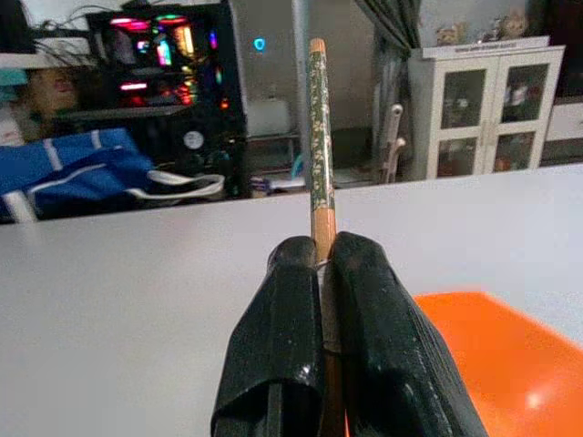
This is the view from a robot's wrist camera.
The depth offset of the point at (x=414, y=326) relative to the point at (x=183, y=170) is -0.813 meters.
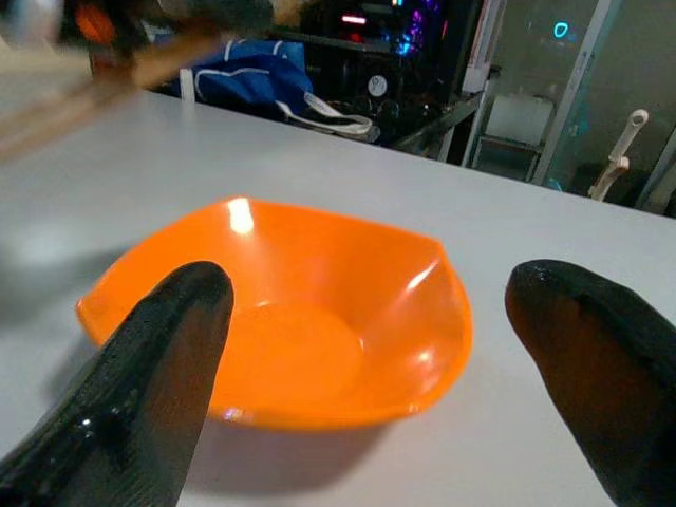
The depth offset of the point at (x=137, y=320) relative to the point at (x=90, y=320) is -0.100 meters.
